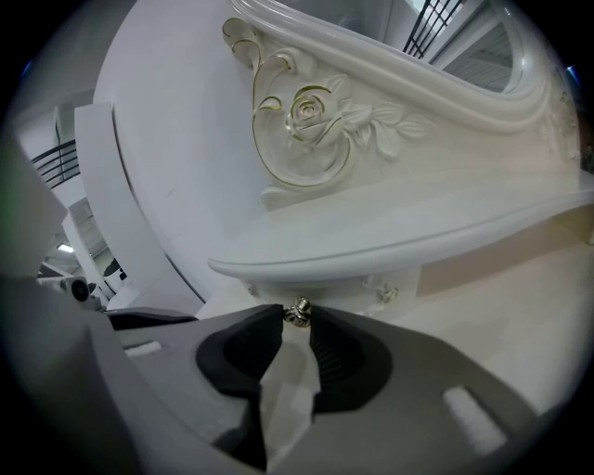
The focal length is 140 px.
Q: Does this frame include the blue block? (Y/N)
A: N.
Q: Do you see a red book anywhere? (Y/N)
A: N.
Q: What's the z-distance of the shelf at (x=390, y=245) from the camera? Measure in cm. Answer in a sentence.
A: The range from the camera to the shelf at (x=390, y=245) is 5.5 cm.
